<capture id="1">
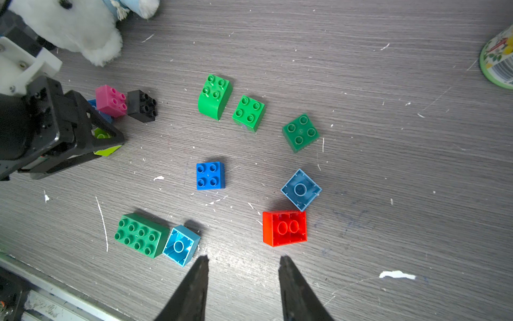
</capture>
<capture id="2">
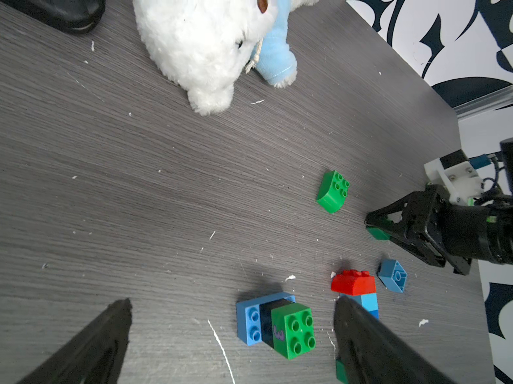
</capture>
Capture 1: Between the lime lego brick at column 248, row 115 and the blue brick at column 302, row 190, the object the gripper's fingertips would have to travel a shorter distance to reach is the blue brick.
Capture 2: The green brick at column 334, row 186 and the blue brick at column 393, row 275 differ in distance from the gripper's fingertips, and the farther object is the blue brick.
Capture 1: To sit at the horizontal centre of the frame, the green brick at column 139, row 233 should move right.
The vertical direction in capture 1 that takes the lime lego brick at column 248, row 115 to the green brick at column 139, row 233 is down.
